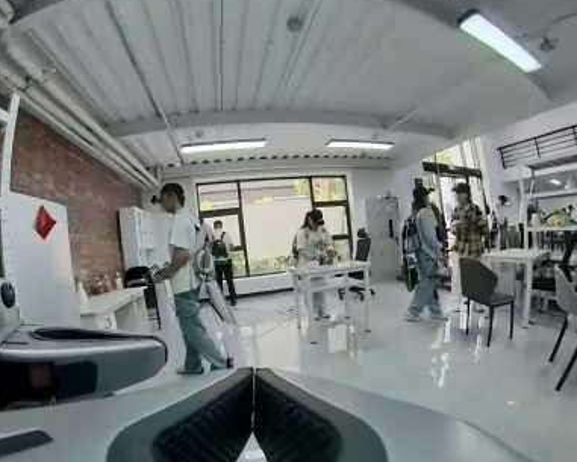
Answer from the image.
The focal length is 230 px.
farther object (point [176, 123] | point [385, 220])	Point [385, 220].
point [379, 361] observed depth	5.9 ft.
brick wall visible	Yep.
